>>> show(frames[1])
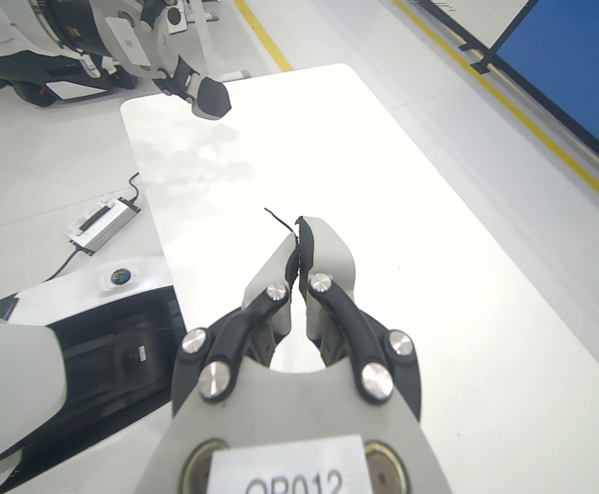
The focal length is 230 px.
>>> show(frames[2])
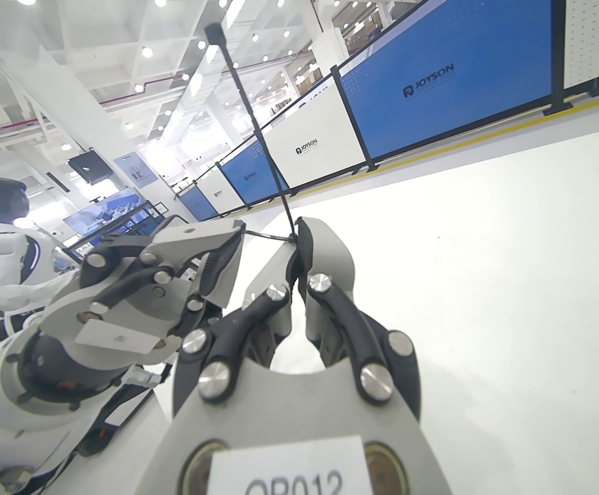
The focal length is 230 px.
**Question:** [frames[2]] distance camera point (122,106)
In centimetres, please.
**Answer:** 527.9 centimetres.

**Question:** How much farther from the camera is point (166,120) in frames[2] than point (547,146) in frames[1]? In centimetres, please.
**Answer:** 468.2 centimetres.

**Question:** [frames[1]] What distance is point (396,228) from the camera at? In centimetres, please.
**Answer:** 41.1 centimetres.

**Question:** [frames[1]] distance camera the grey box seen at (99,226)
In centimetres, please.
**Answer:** 95.7 centimetres.

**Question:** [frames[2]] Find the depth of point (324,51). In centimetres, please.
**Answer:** 654.4 centimetres.

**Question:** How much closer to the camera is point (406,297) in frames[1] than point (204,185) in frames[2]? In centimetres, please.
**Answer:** 374.1 centimetres.

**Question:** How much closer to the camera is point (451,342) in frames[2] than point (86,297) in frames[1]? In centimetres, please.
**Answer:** 39.3 centimetres.

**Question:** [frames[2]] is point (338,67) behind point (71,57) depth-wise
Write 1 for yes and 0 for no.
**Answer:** 0

